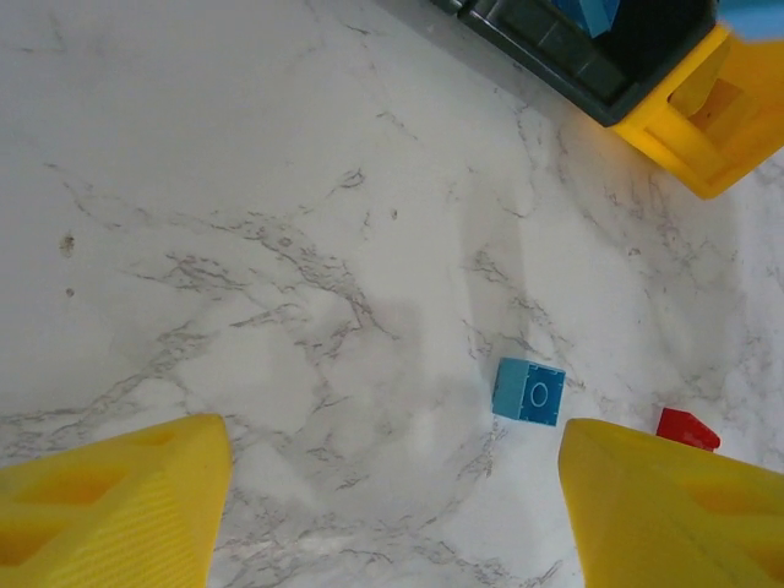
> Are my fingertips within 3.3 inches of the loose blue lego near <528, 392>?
No
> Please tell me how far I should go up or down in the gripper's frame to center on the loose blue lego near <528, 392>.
Down: 9.9 centimeters
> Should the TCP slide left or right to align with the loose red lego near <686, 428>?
Right
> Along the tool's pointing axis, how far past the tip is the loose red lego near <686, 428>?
18.7 centimeters
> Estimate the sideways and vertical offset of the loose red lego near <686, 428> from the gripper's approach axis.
Right: 21.1 centimeters; down: 18.4 centimeters
